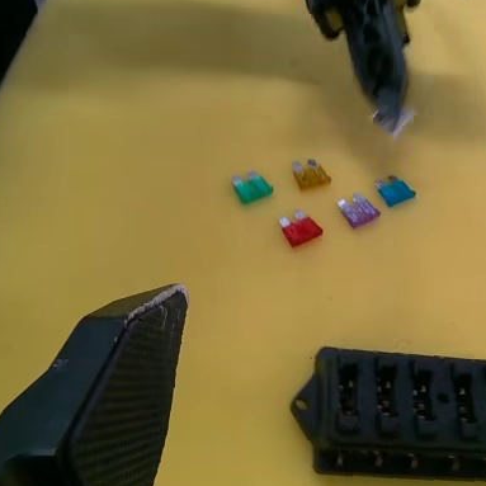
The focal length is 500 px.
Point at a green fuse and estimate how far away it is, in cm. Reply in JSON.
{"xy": [251, 188], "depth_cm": 26.3}
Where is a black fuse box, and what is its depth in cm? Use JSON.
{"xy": [395, 415], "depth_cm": 18.8}
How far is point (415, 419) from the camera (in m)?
0.187
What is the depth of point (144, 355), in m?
0.078
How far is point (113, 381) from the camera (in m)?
0.066
